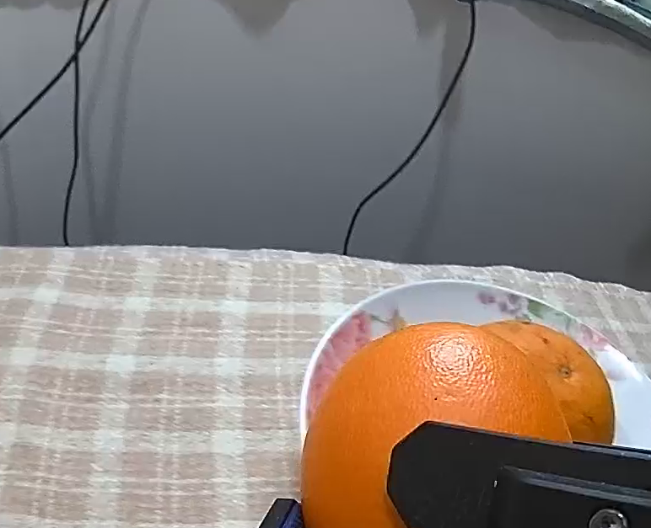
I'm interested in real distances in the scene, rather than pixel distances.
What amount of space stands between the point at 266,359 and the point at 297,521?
0.421 feet

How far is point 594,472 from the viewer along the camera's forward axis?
0.059m

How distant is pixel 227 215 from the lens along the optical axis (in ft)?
1.485

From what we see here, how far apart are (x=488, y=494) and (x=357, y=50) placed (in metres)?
0.364

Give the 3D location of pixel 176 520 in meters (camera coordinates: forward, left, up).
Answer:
(0.162, 0.056, -0.086)

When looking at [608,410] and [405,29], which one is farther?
[405,29]

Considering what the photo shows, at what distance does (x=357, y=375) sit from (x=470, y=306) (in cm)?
14.9

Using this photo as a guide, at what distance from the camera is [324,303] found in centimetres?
26.5

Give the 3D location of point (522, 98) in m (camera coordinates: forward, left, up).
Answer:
(0.405, -0.157, 0.147)

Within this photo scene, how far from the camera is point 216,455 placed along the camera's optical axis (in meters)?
0.186

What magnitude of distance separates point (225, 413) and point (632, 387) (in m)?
0.190

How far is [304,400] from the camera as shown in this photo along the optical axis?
171mm

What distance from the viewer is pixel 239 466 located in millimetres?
184

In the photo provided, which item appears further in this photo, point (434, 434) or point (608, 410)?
point (608, 410)

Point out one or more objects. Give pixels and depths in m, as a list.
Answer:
- large orange (381,417): 0.096 m
- white flowered plate (646,402): 0.207 m
- checked cloth (72,386): 0.197 m

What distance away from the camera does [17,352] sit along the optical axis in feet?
0.666

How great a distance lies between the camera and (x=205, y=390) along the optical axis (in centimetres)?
20.9

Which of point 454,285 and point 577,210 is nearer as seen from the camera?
point 454,285
